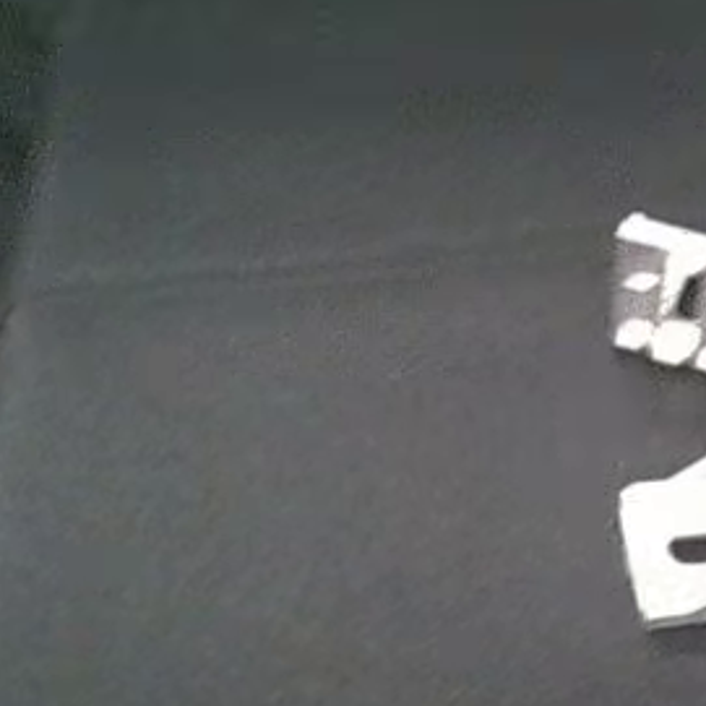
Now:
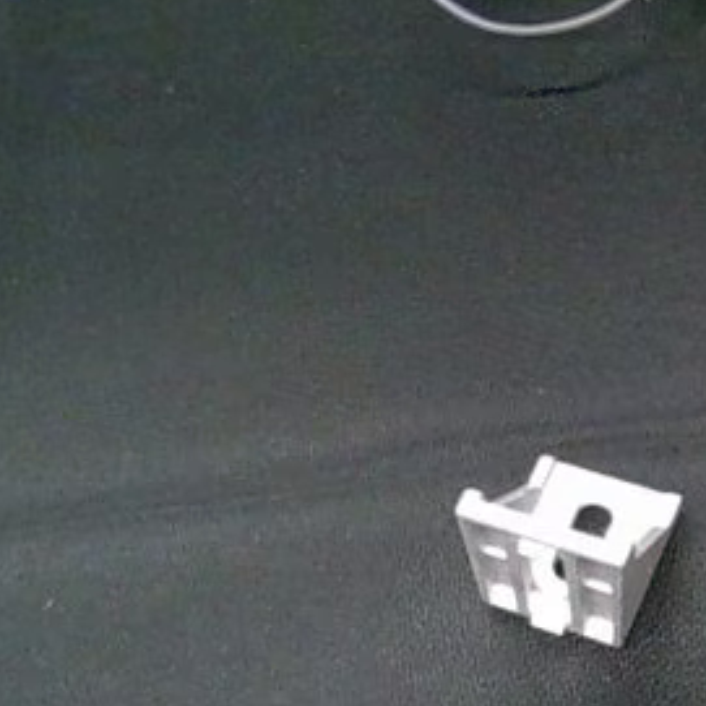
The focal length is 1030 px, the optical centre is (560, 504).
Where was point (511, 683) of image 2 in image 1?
[644, 405]
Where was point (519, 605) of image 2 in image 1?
[643, 340]
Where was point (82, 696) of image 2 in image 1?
[275, 414]
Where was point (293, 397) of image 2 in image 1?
[427, 198]
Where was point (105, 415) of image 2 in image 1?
[260, 207]
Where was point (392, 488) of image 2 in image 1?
[523, 266]
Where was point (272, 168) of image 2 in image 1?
[380, 25]
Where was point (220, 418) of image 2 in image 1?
[364, 211]
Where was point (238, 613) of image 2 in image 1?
[404, 354]
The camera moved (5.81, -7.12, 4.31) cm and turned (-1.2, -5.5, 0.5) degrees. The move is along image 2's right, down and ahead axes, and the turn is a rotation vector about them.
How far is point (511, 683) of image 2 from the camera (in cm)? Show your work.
In image 1: (644, 405)
Lens distortion: small
With the camera's turn undone = (644, 405) rotated by (1.2, 5.5, -0.5) degrees = (744, 381)
Shift in y = 381 − 683 = -302 px
Pixels from centre = 381 − 504 = -123 px
Depth = (focal length × move down − pixels from centre × move ahead) ÷ shift = (1030 × (-7.12) − (-123) × 4.31) ÷ (-302) = (-7333.6 − (-530.13)) ÷ (-302) = -6803.47 ÷ (-302) = 22.5 cm
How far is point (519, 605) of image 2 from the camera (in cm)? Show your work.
In image 1: (643, 340)
Lens distortion: small
With the camera's turn undone = (643, 340) rotated by (1.2, 5.5, -0.5) degrees = (743, 314)
Shift in y = 314 − 605 = -291 px
Pixels from centre = 314 − 504 = -190 px
Depth = (focal length × move down − pixels from centre × move ahead) ÷ shift = (1030 × (-7.12) − (-190) × 4.31) ÷ (-291) = (-7333.6 − (-818.9)) ÷ (-291) = -6514.7 ÷ (-291) = 22.4 cm
